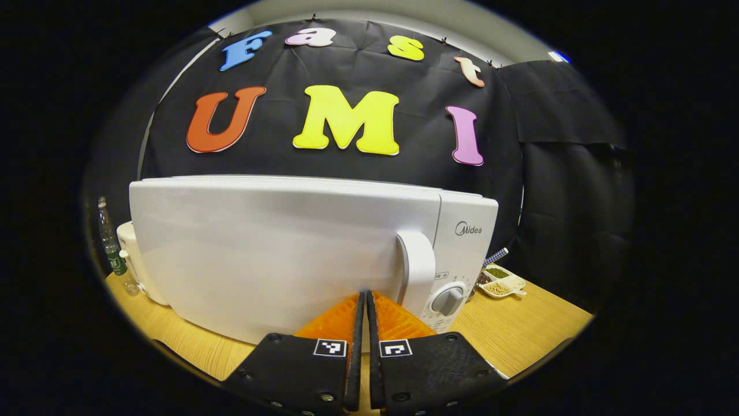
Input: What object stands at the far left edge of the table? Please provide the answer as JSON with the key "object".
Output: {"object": "bottle"}
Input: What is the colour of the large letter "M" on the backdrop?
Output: Yellow
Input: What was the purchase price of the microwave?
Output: Cannot be determined from the photo
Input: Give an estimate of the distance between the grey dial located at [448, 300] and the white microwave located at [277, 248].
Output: 15.8 cm
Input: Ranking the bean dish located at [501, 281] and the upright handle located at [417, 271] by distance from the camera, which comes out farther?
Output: the bean dish
